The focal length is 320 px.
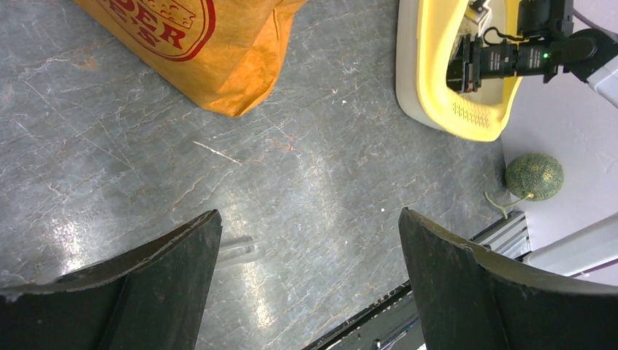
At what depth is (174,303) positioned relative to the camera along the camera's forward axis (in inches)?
3.89

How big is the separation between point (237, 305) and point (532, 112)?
32.17 inches

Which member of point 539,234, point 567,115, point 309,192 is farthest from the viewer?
point 539,234

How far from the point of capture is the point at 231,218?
422 millimetres

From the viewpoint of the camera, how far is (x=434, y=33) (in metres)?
0.51

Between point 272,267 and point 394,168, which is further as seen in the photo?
point 394,168

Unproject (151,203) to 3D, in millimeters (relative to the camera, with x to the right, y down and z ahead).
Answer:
(-184, 33, 371)

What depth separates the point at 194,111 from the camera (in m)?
0.40

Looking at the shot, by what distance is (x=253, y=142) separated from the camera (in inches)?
17.39

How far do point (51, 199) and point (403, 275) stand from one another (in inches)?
21.51

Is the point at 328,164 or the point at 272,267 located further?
the point at 328,164

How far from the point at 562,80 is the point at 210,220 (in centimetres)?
88.7

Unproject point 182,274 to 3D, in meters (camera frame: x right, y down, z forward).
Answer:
(-0.042, 0.033, 0.104)

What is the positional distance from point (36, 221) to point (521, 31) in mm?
706

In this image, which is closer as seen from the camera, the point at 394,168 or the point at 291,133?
the point at 291,133

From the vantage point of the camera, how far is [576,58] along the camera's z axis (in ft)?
1.47

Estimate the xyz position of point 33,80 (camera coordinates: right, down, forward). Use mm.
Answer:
(-276, -94, 318)

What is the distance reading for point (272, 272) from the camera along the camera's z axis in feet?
1.48

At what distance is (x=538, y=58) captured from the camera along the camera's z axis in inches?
19.65

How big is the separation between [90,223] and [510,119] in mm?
927

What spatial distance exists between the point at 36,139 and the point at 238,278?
0.27 metres

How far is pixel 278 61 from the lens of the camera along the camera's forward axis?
0.39 m

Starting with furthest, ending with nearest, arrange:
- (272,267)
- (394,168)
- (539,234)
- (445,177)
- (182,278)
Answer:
(539,234) > (445,177) > (394,168) > (272,267) > (182,278)
